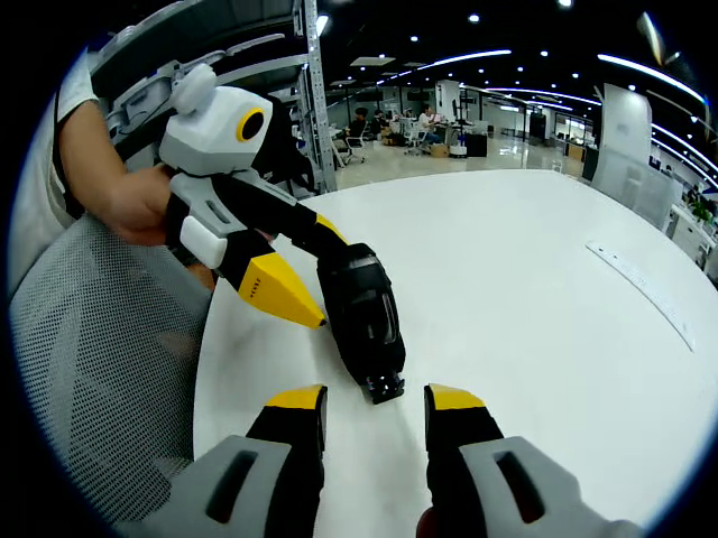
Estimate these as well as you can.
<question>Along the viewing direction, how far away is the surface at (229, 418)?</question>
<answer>It's roughly 147mm from the lens.</answer>
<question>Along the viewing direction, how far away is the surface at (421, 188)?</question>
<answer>It's roughly 520mm from the lens.</answer>
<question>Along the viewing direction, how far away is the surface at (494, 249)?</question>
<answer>It's roughly 300mm from the lens.</answer>
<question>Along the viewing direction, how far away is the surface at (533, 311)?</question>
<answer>It's roughly 205mm from the lens.</answer>
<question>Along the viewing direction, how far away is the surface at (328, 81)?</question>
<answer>It's roughly 4519mm from the lens.</answer>
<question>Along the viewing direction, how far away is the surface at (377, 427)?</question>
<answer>It's roughly 143mm from the lens.</answer>
